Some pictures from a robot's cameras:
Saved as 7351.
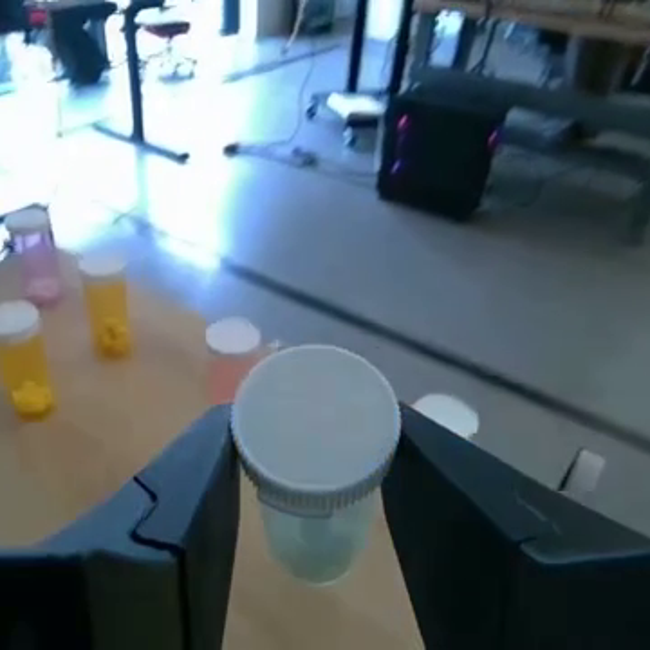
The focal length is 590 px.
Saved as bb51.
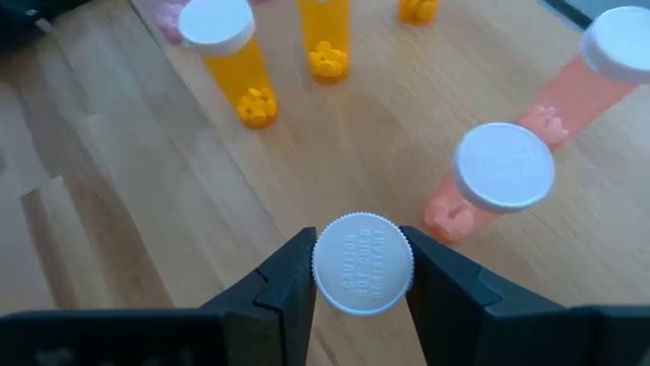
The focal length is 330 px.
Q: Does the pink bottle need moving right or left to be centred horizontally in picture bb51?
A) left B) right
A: A)
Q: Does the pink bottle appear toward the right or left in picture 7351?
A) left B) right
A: A)
